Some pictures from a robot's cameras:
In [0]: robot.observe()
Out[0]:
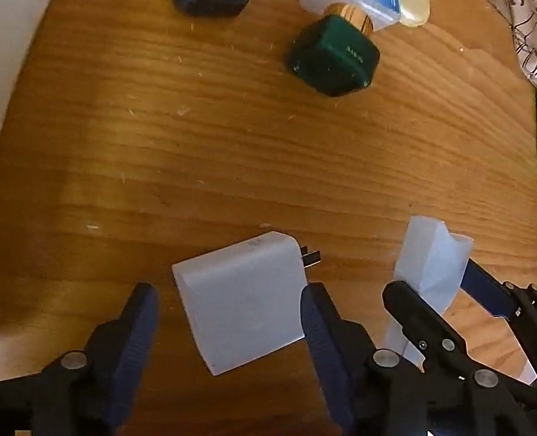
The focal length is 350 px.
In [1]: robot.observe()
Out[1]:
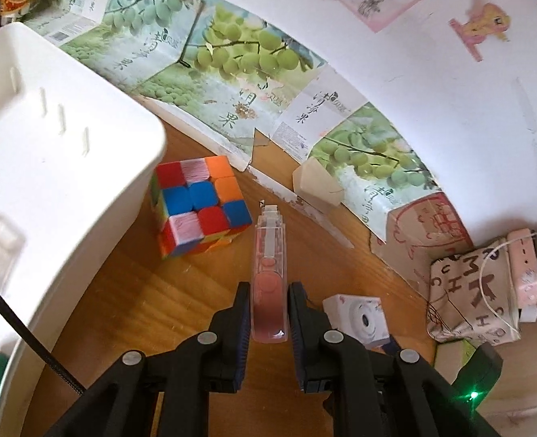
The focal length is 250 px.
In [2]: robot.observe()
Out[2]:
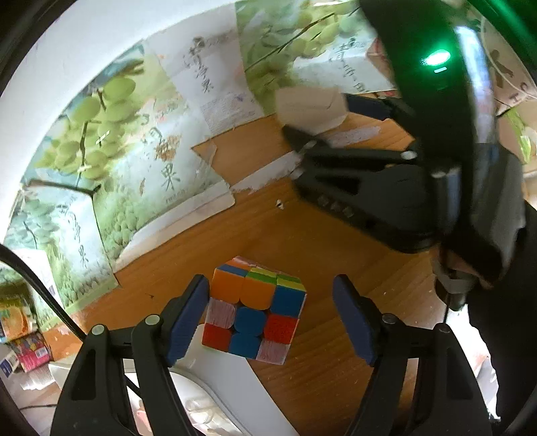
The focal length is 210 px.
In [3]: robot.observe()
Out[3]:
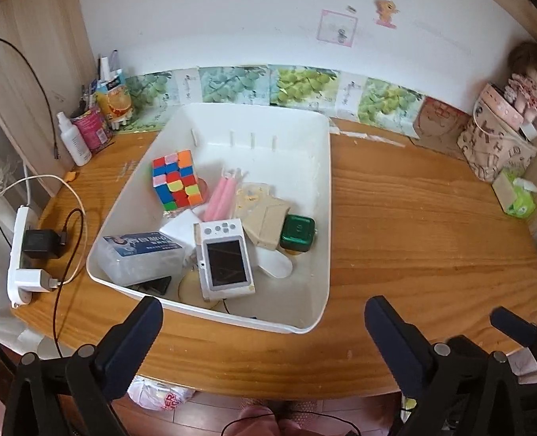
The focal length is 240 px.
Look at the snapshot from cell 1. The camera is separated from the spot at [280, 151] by eleven inches.
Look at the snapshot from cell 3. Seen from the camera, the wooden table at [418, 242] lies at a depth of thirteen inches.
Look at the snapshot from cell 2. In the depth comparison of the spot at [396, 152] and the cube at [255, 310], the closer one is the spot at [396, 152].
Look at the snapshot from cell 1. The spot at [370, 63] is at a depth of eight inches.
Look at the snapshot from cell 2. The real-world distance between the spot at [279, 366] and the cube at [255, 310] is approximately four inches.
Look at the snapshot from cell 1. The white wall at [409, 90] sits eight inches from the camera.
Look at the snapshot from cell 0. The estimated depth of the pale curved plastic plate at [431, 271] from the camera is seven inches.
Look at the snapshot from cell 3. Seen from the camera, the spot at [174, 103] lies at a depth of twenty-one inches.
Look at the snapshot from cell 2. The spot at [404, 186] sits three inches from the camera.
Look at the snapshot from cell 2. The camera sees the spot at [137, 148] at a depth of seven inches.
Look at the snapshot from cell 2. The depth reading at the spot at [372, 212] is three inches.
